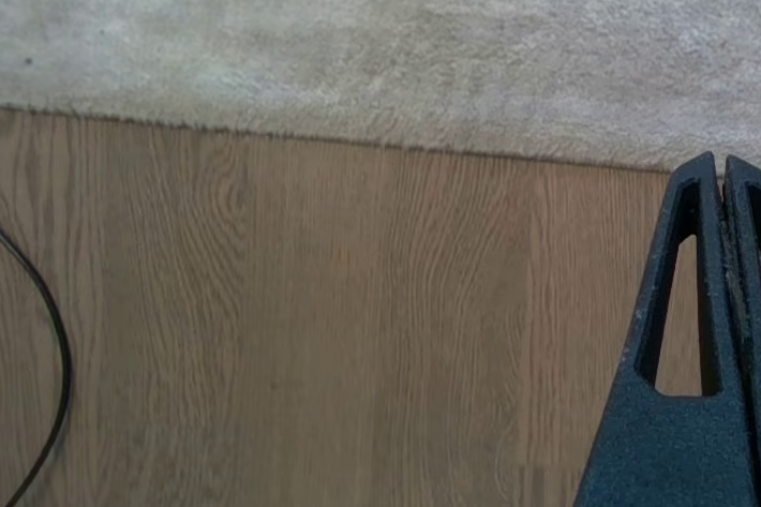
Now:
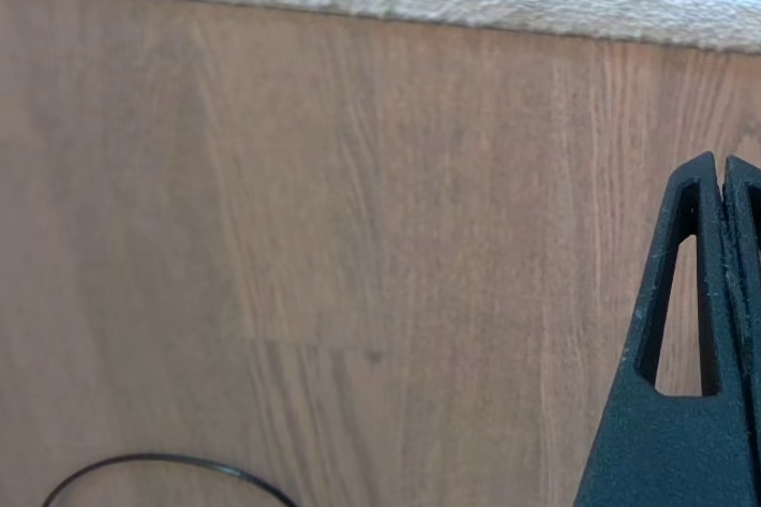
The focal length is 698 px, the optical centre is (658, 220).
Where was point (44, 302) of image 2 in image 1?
[332, 428]
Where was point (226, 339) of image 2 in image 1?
[495, 465]
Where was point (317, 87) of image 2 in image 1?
[630, 229]
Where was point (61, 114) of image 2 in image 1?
[407, 252]
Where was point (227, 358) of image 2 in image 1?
[491, 485]
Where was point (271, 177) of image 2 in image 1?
[574, 306]
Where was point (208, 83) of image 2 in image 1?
[539, 225]
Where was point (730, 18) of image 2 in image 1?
out of view
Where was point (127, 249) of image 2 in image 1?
[426, 374]
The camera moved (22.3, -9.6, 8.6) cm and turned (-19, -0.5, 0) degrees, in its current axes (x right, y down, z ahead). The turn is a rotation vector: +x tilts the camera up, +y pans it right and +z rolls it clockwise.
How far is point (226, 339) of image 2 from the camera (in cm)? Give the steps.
Same point in image 1: (495, 465)
Lens distortion: small
Without the rotation = (495, 465) rotated by (19, 0.5, 0) degrees = (510, 224)
Shift in x = 510 − 226 = 284 px
Pixels from centre = 510 − 658 = -148 px
Depth = (focal length × move right − pixels from centre × move ahead) ÷ shift = (698 × 22.3 − (-148) × 8.6) ÷ 284 = (15565.4 − (-1272.8)) ÷ 284 = 16838.2 ÷ 284 = 59.3 cm
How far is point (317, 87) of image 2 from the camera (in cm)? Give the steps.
Same point in image 1: (630, 229)
Lens distortion: small
Without the rotation = (630, 229) rotated by (19, 0.5, 0) degrees = (635, -10)
Shift in x = 635 − 317 = 318 px
Pixels from centre = 635 − 658 = -23 px
Depth = (focal length × move right − pixels from centre × move ahead) ÷ shift = (698 × 22.3 − (-23) × 8.6) ÷ 318 = (15565.4 − (-197.8)) ÷ 318 = 15763.2 ÷ 318 = 49.6 cm
